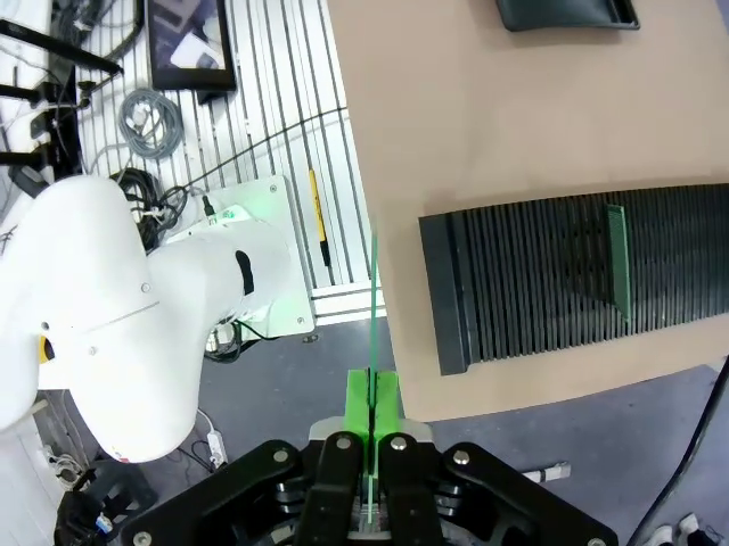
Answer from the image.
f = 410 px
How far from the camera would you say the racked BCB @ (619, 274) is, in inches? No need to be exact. 16
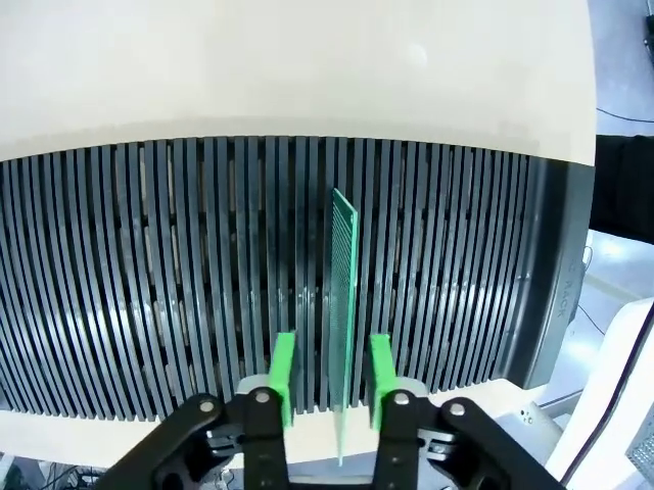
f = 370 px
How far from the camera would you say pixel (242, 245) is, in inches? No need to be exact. 8
